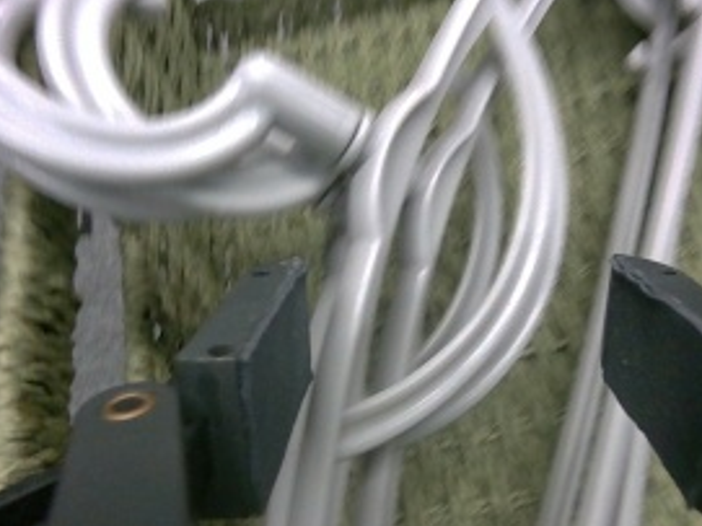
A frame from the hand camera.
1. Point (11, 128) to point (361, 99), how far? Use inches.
Best guess: 6.3 in.
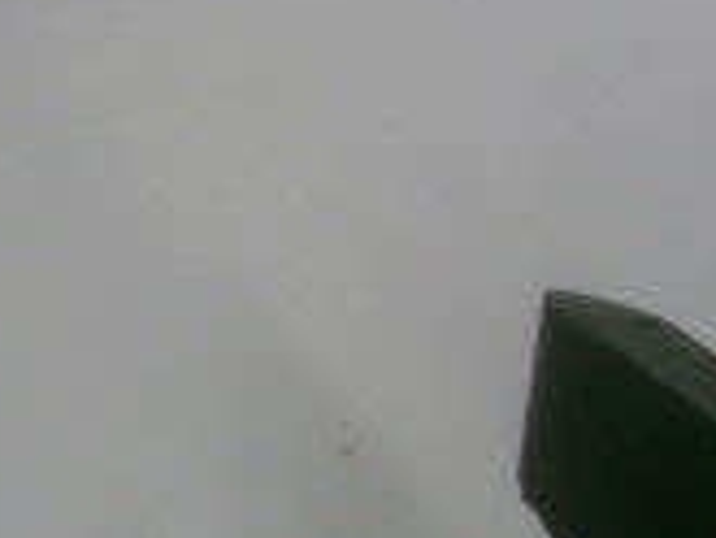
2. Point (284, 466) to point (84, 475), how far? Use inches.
Best guess: 1.8 in.
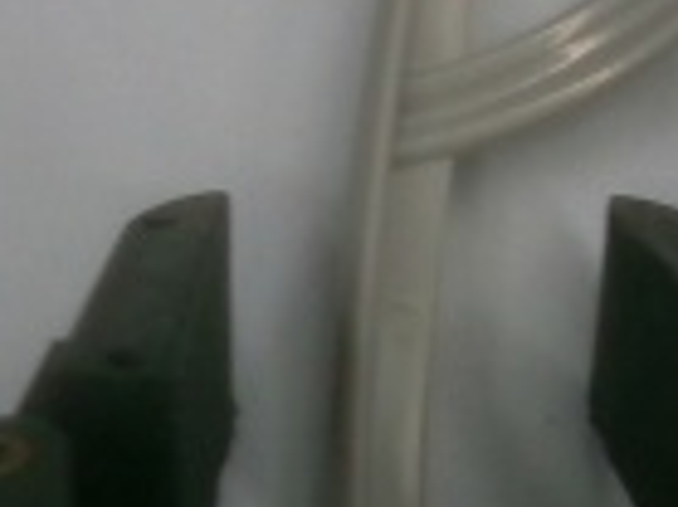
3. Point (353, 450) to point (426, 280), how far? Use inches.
Best guess: 0.7 in.
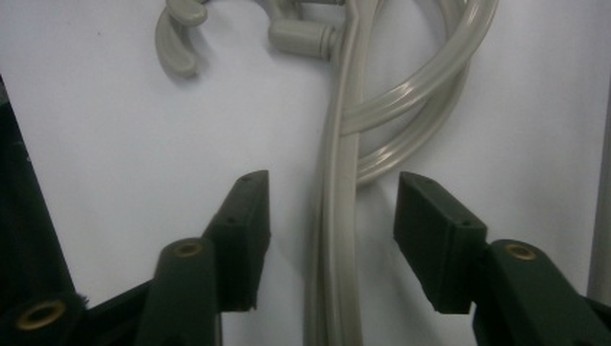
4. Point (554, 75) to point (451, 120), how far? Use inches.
Best guess: 1.8 in.
